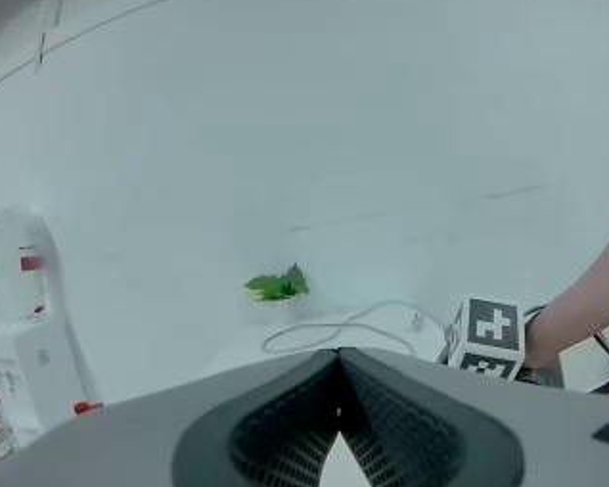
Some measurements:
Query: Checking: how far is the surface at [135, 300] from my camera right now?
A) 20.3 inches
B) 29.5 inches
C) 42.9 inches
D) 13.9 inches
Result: C
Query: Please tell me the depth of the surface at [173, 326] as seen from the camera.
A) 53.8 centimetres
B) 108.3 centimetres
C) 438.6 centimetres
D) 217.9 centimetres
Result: B
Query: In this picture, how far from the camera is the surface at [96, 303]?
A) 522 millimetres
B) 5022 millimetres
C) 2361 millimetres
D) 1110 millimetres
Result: D
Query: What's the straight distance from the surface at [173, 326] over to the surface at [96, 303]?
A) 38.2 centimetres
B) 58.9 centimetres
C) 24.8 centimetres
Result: A
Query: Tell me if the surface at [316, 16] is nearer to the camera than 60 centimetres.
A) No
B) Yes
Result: A
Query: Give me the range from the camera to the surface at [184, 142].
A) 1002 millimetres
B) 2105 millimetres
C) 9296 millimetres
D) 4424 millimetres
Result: A
